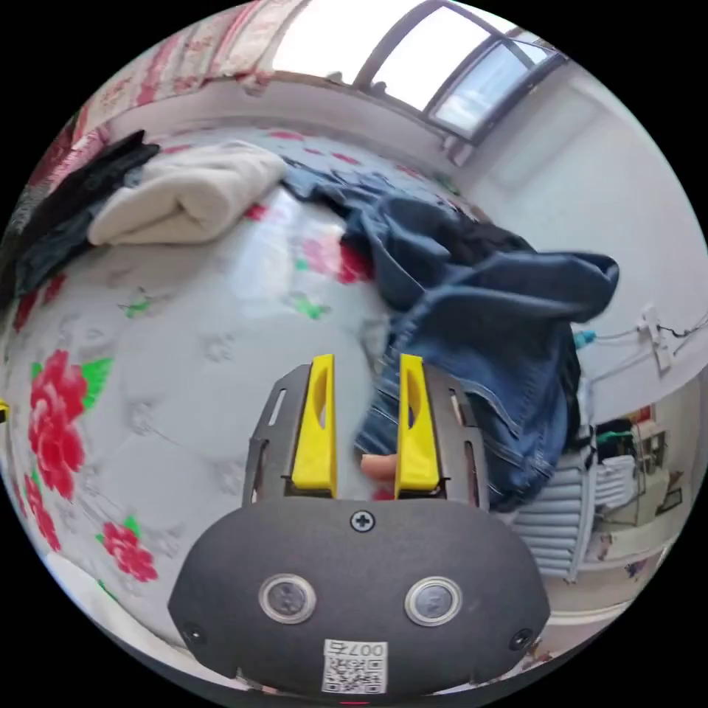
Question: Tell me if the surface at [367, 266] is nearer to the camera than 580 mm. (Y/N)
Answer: Y

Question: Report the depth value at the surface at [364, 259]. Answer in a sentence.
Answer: From the lens, the surface at [364, 259] is about 0.343 m away.

